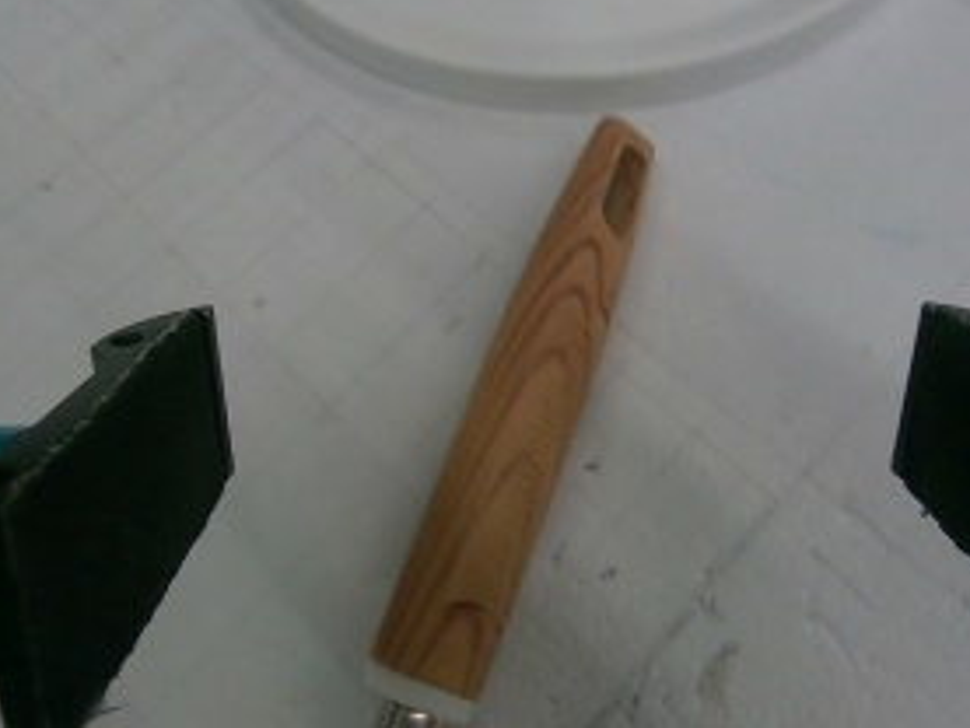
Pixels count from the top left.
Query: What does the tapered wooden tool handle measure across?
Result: 0.020 meters
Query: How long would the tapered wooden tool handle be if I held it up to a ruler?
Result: 0.113 meters
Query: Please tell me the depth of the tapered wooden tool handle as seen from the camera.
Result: 0.119 meters
